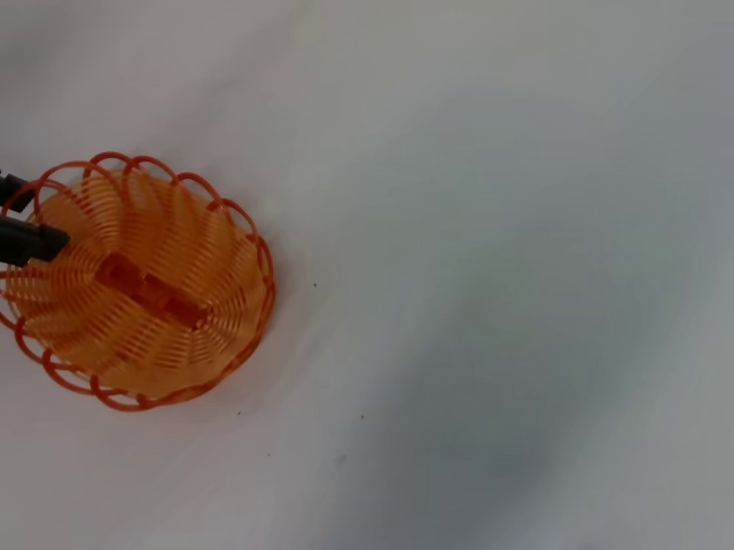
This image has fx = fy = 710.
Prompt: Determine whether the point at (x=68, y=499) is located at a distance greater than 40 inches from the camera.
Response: Nope.

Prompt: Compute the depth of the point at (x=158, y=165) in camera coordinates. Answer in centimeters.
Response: About 43.8 centimeters.

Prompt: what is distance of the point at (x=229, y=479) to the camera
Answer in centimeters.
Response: About 39.0 centimeters.

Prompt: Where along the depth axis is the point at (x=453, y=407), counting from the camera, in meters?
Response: About 0.392 meters.

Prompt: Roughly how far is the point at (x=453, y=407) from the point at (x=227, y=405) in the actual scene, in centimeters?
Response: About 12.6 centimeters.

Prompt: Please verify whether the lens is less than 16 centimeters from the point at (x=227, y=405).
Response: Nope.

